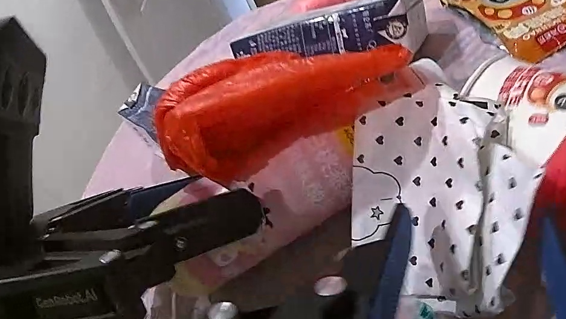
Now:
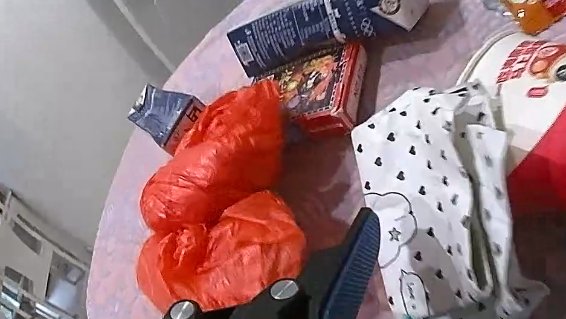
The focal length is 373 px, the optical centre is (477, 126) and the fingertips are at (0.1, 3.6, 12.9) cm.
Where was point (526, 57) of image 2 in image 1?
[523, 84]
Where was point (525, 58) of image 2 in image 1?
[522, 84]
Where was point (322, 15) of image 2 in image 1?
[330, 34]
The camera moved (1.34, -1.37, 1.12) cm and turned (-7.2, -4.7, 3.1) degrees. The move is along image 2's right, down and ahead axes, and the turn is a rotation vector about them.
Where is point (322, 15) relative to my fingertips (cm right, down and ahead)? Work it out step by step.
In image 1: (330, 34)
Lens distortion: too large to triangulate
Estimated depth ≈ 18.9 cm
Right of the camera ≈ -8.7 cm
Down from the camera ≈ -6.2 cm
From the fingertips = (right, down, depth) − fingertips = (-8.7, -6.2, 18.9) − (0.1, 3.6, 12.9) = (-8.8, -9.8, 6.0) cm
Is that point where the fingertips would close? no
